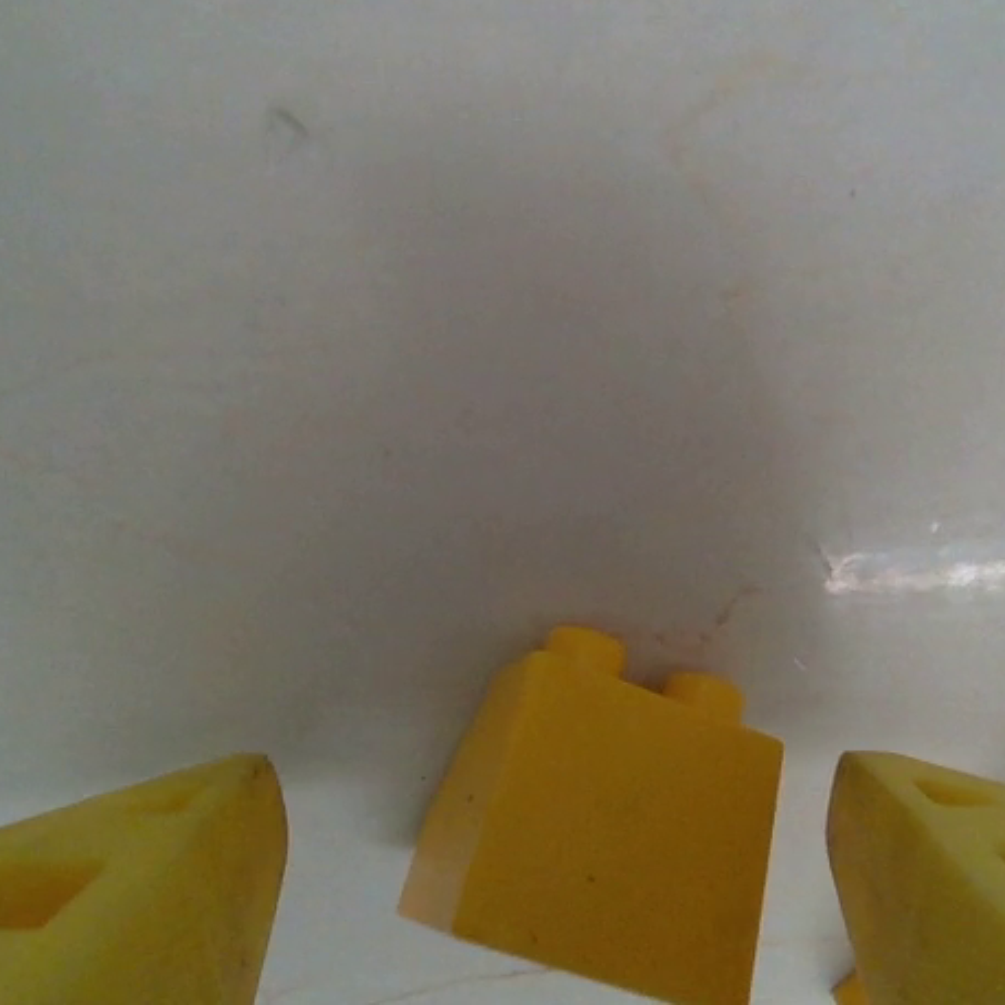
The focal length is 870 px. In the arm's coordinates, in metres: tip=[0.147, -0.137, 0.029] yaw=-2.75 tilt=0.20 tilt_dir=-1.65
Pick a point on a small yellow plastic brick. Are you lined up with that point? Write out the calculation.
Small yellow plastic brick: at (595, 841)
Going straight down, the gripper lands at: (555, 798)
Error right in the picture ~ 0.004 m
Error up in the picture ~ 0.001 m
Picture right, in the arm's axes = (cos(yaw), sin(yaw)) = (cos(-2.75), sin(-2.75)) = (-0.924, -0.382)
Picture up, in the arm's axes = (-sin(yaw), cos(yaw)) = (0.382, -0.924)
Move = error right * picture right + error up * picture up = 0.004 * (-0.924, -0.382) + 0.001 * (0.382, -0.924) = (-0.003, -0.002) m
Target = tip + move = (0.147, -0.137) + (-0.003, -0.002) = (0.144, -0.139) m
Distance to move = sqrt((-0.003)**2 + (-0.002)**2) = 0.004 m
Lined up (within 0.02 m)? 0.004 < 0.02, so yes
